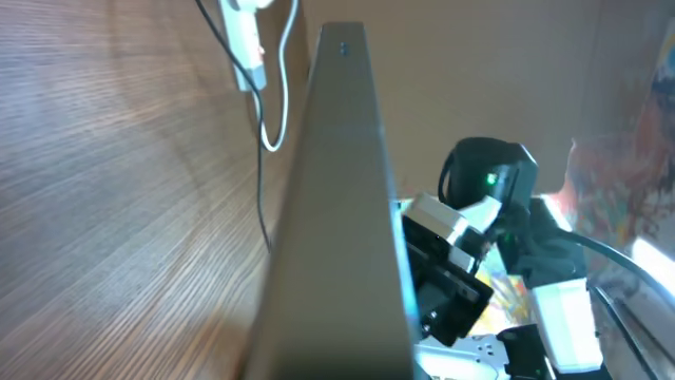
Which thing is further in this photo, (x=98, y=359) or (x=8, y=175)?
(x=98, y=359)

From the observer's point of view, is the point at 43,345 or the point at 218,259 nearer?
the point at 43,345

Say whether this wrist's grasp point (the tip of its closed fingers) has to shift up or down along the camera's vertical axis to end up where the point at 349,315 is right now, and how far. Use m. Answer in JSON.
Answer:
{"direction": "up", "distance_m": 0.017}

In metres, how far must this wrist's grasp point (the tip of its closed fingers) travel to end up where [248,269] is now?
0.42

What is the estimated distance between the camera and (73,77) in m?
0.23

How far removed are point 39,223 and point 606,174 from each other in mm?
2724

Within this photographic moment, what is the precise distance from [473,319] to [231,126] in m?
0.35

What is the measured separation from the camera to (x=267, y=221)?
56.2cm

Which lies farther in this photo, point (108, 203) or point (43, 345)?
point (108, 203)

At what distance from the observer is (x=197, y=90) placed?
36.9 centimetres

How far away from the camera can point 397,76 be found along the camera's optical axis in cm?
83.5

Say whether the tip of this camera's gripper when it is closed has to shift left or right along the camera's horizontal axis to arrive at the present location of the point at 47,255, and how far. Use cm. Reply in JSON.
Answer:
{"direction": "left", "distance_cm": 17.7}

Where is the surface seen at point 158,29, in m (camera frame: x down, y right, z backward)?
(-0.147, -0.164, -0.309)

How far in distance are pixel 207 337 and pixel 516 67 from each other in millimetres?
819

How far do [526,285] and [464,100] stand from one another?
0.60 metres

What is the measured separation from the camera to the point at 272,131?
0.59 m

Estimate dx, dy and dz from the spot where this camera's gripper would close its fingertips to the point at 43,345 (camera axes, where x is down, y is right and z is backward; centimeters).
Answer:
(5.9, -17.6, -10.8)

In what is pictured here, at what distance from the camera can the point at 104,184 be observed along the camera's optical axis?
0.25 m

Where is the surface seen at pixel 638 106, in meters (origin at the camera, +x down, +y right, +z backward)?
(-0.195, 0.691, -0.778)

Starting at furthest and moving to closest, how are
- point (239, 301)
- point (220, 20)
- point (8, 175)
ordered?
1. point (239, 301)
2. point (220, 20)
3. point (8, 175)

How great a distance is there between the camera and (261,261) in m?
0.54

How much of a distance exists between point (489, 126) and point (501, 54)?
167mm

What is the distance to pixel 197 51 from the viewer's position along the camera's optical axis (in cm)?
36.8

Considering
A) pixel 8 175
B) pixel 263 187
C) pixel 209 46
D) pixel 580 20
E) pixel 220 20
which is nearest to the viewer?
pixel 8 175

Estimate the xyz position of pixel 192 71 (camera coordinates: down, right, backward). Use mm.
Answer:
(-126, -154, -359)

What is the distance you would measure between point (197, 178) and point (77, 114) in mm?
146

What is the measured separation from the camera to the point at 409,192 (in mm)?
959
